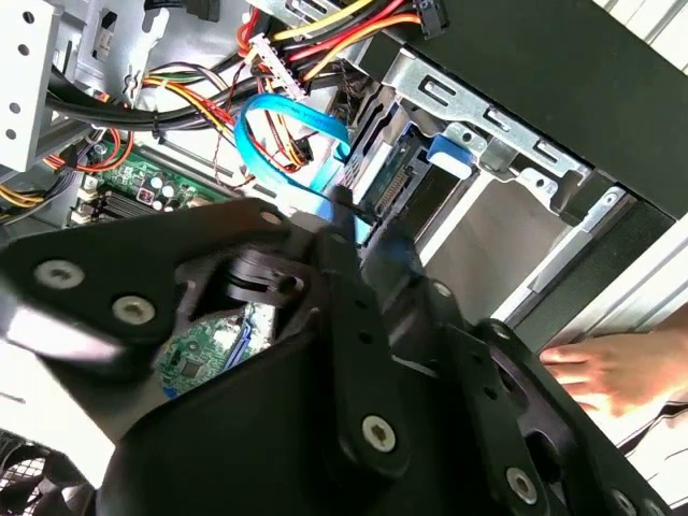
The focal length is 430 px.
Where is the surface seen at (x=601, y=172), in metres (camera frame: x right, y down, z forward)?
(0.092, -0.030, 0.150)

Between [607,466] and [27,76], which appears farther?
[27,76]

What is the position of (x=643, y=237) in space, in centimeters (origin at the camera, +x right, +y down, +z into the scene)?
(11.4, -0.7, 16.0)

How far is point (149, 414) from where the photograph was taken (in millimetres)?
62

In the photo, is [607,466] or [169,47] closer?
[607,466]

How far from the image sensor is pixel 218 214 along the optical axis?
4.06 inches

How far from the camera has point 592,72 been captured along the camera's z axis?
0.425 feet

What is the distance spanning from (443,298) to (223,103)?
181mm

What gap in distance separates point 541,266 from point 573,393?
286 millimetres

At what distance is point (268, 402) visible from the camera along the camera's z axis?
70 millimetres

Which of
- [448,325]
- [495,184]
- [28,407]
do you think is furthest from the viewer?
[495,184]

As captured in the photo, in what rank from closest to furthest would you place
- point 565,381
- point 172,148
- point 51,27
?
1. point 51,27
2. point 172,148
3. point 565,381

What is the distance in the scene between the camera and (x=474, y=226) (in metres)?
0.279

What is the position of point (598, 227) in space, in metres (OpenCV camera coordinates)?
(0.099, -0.011, 0.163)

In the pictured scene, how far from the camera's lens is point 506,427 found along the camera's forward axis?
0.257 ft

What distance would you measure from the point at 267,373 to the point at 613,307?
42.8cm

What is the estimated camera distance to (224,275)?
0.104m

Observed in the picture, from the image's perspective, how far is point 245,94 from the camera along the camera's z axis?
0.234 meters

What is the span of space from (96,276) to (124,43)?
8.23 inches

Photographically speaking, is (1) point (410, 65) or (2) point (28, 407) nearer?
(2) point (28, 407)

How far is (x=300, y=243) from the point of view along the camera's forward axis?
0.387 feet

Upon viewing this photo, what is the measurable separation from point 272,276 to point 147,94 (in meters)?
0.235

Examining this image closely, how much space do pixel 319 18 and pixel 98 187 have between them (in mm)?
251
